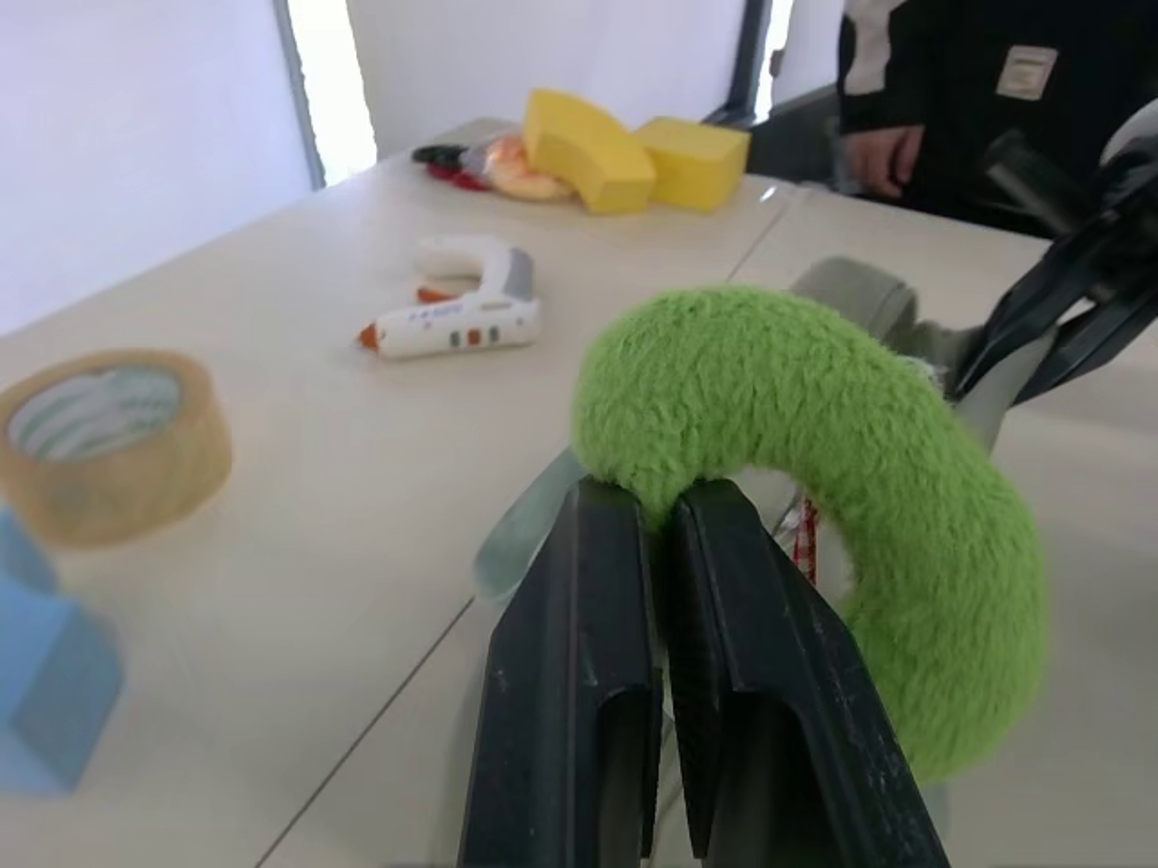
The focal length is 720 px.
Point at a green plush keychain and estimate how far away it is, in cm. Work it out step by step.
Position in the image: (815, 490)
Endpoints: (635, 309), (1035, 683)
Size in pixels = √((1035 - 635)² + (683 - 309)²) = 548 px
Actual size ≈ 6.9 cm
Depth = focal length · actual size / size in pixels = 720 · 6.9 / 548 = 9.1 cm
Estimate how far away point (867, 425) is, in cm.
8.7
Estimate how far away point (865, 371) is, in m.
0.088
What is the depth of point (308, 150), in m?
0.939
